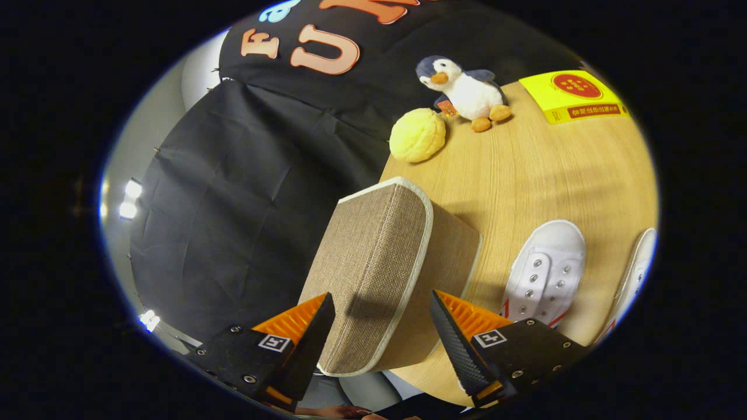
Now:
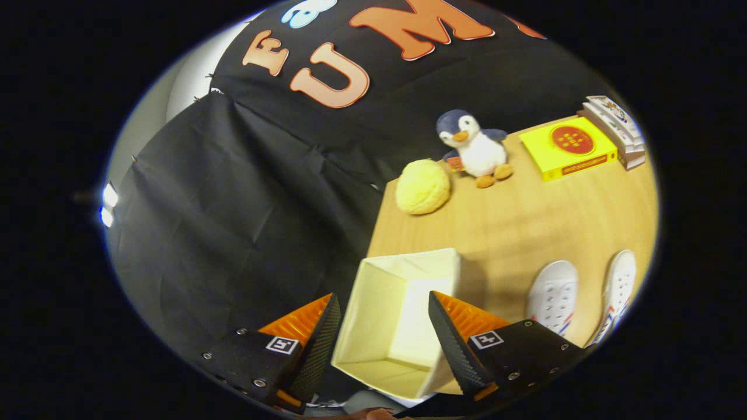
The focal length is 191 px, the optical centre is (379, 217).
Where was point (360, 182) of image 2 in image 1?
[373, 138]
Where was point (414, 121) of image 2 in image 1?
[412, 76]
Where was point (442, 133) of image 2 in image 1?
[421, 77]
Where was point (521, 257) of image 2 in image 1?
[504, 200]
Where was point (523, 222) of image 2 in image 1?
[510, 162]
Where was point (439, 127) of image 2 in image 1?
[418, 73]
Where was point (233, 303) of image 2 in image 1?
[253, 256]
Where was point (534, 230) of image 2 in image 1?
[523, 171]
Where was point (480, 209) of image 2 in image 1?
[468, 151]
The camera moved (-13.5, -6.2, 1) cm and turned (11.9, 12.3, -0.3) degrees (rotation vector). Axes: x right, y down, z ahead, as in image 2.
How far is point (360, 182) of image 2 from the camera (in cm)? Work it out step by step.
Match in image 1: (373, 138)
Lens distortion: too large to triangulate
Depth ≈ 106.8 cm
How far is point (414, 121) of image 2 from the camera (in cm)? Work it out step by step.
Match in image 1: (412, 76)
Lens distortion: too large to triangulate
Depth ≈ 64.5 cm
